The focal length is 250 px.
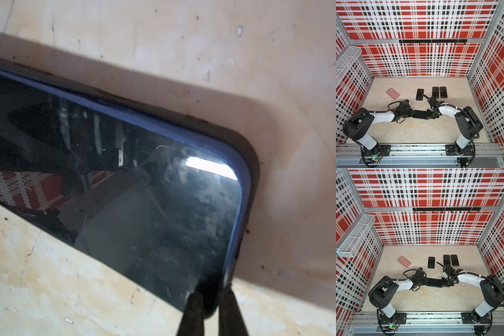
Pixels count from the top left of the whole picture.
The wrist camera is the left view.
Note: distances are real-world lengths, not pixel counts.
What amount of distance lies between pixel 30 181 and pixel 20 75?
0.046 m

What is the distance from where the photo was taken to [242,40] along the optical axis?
67 mm

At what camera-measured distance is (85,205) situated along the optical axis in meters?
0.116

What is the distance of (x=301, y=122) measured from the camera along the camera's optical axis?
0.218 ft

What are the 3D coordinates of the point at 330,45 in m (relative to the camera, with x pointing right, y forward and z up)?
(0.040, 0.057, 0.029)

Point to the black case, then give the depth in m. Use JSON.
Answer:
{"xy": [252, 166], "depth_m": 0.074}

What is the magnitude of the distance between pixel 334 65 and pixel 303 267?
0.062m

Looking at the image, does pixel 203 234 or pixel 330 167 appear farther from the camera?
pixel 203 234

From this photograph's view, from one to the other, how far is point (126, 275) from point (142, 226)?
0.105 feet

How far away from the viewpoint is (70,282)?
170mm

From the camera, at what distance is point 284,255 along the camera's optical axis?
0.084 m

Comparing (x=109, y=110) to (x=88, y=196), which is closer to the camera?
(x=109, y=110)

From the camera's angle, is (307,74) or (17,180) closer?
(307,74)

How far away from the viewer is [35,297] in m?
0.205

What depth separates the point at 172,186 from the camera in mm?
86

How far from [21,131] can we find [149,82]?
6.3 cm

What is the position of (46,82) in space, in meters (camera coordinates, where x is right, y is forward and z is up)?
(-0.043, 0.101, 0.029)

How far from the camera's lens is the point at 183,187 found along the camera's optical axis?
0.274 feet
